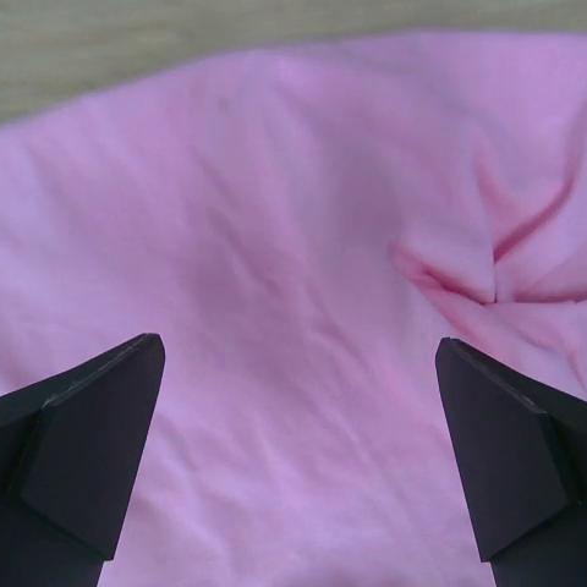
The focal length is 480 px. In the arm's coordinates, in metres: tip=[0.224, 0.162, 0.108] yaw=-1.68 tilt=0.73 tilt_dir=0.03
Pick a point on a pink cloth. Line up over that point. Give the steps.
Pink cloth: at (307, 213)
Spot straight below the gripper: (324, 299)
Gap right in the picture ~ -0.009 m
Gap up in the picture ~ 0.043 m
Picture right, in the arm's axes = (cos(yaw), sin(yaw)) = (cos(-1.68), sin(-1.68)) = (-0.109, -0.994)
Picture up, in the arm's axes = (-sin(yaw), cos(yaw)) = (0.994, -0.109)
Move = gap right * picture right + gap up * picture up = -0.009 * (-0.109, -0.994) + 0.043 * (0.994, -0.109) = (0.044, 0.004) m
Goal = tip + move = (0.224, 0.162) + (0.044, 0.004) = (0.268, 0.166) m
Length of the move = sqrt(0.044**2 + 0.004**2) = 0.044 m
Lined up before moving (within 0.02 m)? 0.044 >= 0.02, so no
